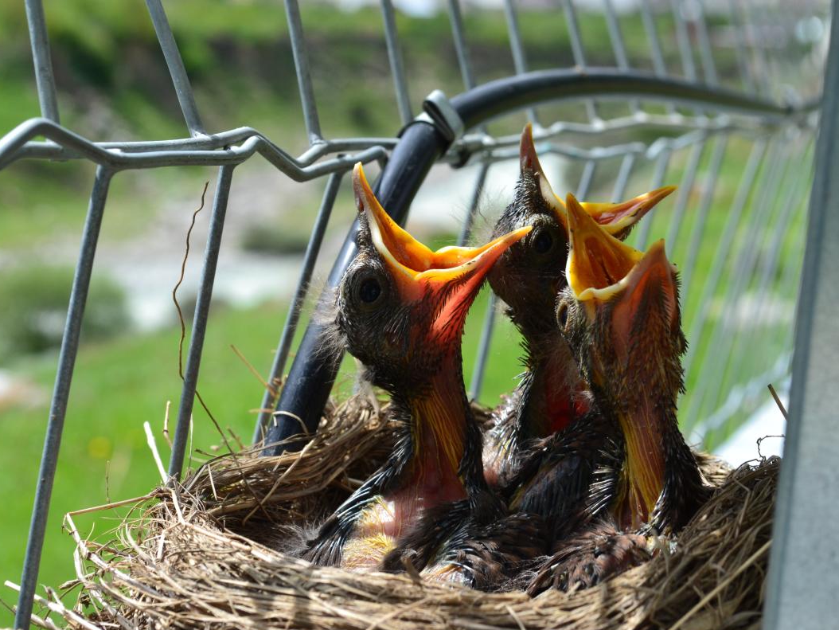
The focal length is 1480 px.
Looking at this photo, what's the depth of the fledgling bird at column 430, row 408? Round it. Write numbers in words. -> Forty-six centimetres
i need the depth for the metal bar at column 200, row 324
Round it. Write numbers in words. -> Forty-one centimetres
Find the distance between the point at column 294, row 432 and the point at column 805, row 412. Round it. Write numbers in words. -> Twenty centimetres
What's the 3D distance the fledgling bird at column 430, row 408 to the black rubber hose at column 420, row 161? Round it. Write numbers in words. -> Eight centimetres
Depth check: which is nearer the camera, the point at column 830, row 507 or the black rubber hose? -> The point at column 830, row 507
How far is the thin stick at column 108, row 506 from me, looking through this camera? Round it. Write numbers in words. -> Forty-three centimetres
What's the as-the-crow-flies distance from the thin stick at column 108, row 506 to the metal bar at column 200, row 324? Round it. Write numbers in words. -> Six centimetres
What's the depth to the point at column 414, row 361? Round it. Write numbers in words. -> Forty-five centimetres
